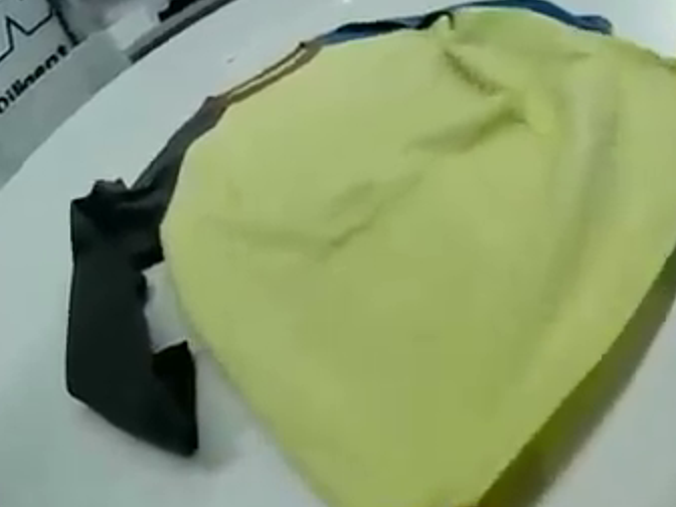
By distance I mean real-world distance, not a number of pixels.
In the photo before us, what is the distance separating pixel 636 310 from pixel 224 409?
0.585 feet

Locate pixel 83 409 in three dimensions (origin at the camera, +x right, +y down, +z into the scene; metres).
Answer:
(-0.157, 0.083, 0.211)

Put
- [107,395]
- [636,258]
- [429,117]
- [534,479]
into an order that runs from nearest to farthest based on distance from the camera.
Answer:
[534,479], [636,258], [107,395], [429,117]

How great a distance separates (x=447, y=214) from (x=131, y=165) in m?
0.35

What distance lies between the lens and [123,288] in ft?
0.75

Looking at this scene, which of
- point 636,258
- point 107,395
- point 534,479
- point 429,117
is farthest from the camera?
point 429,117

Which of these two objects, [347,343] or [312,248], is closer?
[347,343]

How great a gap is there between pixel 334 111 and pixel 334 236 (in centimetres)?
13.3

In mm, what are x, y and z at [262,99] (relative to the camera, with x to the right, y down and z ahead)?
(-72, -140, 368)

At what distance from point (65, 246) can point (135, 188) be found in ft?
0.39

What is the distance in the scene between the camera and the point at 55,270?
339 mm

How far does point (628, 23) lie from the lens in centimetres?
31.2

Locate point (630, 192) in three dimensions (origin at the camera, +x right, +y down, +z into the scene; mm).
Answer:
(136, -35, 168)

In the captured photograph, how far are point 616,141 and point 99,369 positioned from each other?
0.985 feet

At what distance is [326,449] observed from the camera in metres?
0.14

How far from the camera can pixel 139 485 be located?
0.541 ft

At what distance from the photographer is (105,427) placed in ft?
0.64

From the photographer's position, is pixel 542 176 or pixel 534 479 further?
pixel 542 176

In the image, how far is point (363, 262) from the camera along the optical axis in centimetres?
19.4

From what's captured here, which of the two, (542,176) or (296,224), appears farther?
(296,224)

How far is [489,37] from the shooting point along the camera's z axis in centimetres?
28.1

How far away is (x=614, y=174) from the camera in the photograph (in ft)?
0.58

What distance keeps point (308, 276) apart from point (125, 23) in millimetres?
2160
